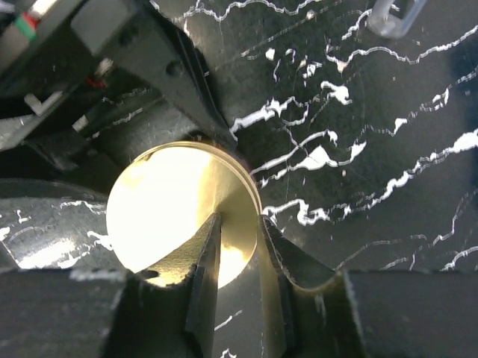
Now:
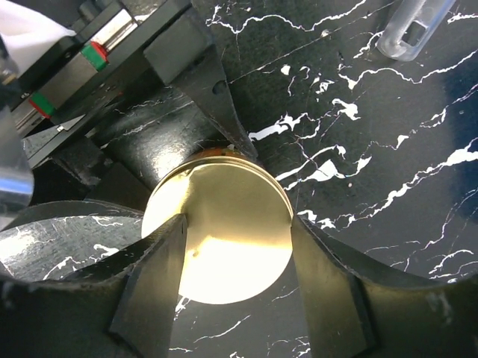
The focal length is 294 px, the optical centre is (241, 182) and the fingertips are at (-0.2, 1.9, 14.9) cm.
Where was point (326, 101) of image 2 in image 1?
[313, 84]
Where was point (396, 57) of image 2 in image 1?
[387, 35]
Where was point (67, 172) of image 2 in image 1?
[41, 156]
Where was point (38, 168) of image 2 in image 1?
[10, 150]
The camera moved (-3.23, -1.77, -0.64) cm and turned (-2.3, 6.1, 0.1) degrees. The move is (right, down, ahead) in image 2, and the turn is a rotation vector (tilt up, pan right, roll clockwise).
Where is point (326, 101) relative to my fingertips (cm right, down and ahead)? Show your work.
Match in image 1: (313, 84)
Lens distortion: small
With the camera's turn undone = (313, 84) rotated by (2.3, -6.1, -0.1) degrees = (281, 73)
Disparity in x = 281 - 326 = -45 px
Pixels from centre = 281 - 241 = 40 px
Depth = (focal length × move right - pixels from centre × move ahead) / disparity = (294 × (-3.23) - 40 × (-0.64)) / (-45) = (-949.62 - (-25.6)) / (-45) = -924.02 / (-45) = 20.5 cm
Right of the camera = (x - centre x) × depth / focal length = (326 - 241) × 20.5 / 294 = 5.9 cm
Down from the camera = (y - centre y) × depth / focal length = (101 - 182) × 20.5 / 294 = -5.6 cm
From the fingertips = (right, down, depth) - fingertips = (5.9, -5.6, 20.5) - (-0.2, 1.9, 14.9) = (6.1, -7.5, 5.6) cm
Would the fingertips close on that exact spot? no
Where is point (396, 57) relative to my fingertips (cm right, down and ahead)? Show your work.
Match in image 1: (387, 35)
Lens distortion: small
With the camera's turn undone = (387, 35) rotated by (2.3, -6.1, -0.1) degrees = (352, 27)
Disparity in x = 352 - 396 = -44 px
Pixels from centre = 352 - 241 = 111 px
Depth = (focal length × move right - pixels from centre × move ahead) / disparity = (294 × (-3.23) - 111 × (-0.64)) / (-44) = (-949.62 - (-71.04)) / (-44) = -878.58 / (-44) = 20.0 cm
Right of the camera ≈ 10.7 cm
Down from the camera ≈ -8.6 cm
From the fingertips = (right, down, depth) - fingertips = (10.7, -8.6, 20.0) - (-0.2, 1.9, 14.9) = (10.9, -10.5, 5.1) cm
Would the fingertips close on that exact spot? no
